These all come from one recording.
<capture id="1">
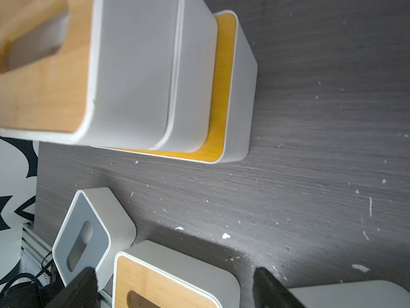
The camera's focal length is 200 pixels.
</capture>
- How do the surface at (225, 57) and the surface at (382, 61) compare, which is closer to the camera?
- the surface at (225, 57)
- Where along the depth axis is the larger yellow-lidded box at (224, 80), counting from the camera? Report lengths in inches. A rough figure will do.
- ~7 in
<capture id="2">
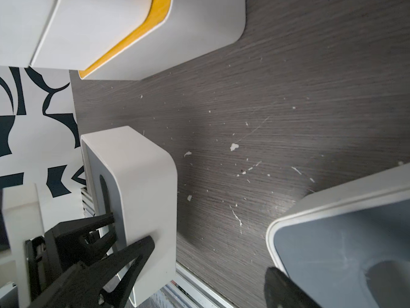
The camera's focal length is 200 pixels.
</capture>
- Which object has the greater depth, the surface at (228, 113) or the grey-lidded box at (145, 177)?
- the surface at (228, 113)
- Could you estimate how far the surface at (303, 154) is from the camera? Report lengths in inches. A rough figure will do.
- ~7 in
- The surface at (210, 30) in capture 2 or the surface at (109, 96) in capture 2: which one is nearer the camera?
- the surface at (210, 30) in capture 2
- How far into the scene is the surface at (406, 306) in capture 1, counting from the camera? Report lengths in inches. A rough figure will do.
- ~8 in
